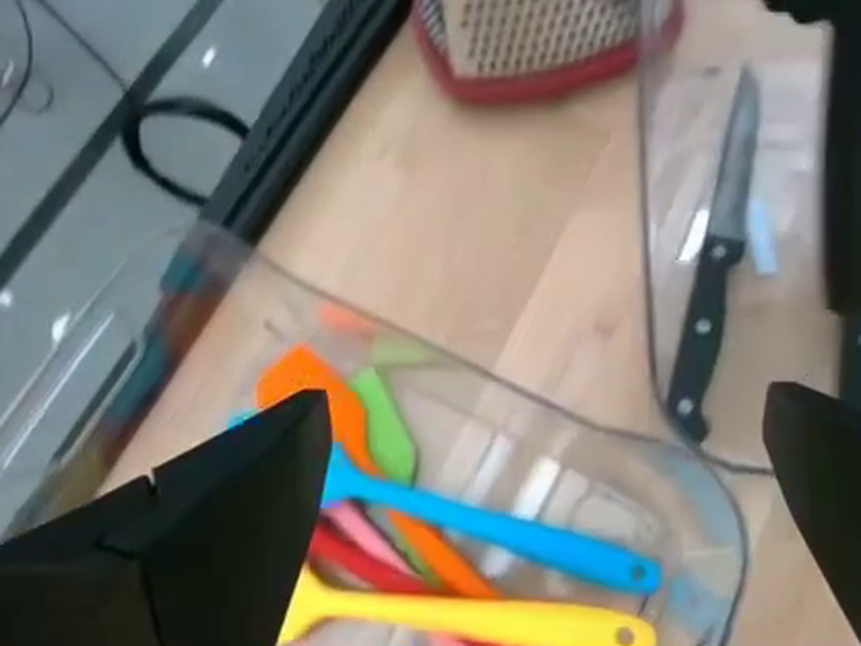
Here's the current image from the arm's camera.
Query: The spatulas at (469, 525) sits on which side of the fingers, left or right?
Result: left
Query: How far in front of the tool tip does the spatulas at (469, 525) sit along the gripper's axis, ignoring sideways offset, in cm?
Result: Estimated 14.2 cm.
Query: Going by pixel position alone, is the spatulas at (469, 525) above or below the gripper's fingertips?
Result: In the image, the spatulas at (469, 525) is below the gripper's fingertips.
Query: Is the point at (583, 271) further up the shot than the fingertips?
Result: Yes.
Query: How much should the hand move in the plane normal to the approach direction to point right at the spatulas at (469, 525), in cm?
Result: Move 1.5 cm left and 14.0 cm down.
